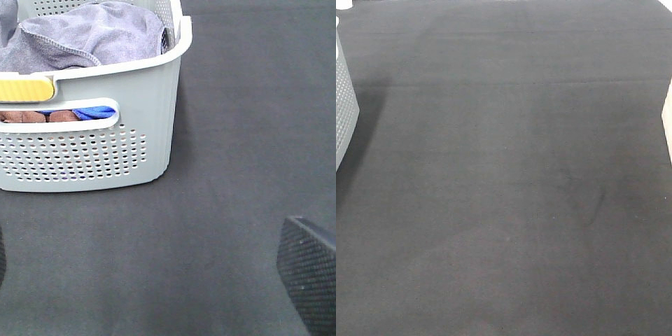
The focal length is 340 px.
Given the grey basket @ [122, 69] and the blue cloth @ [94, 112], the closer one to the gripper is the grey basket.
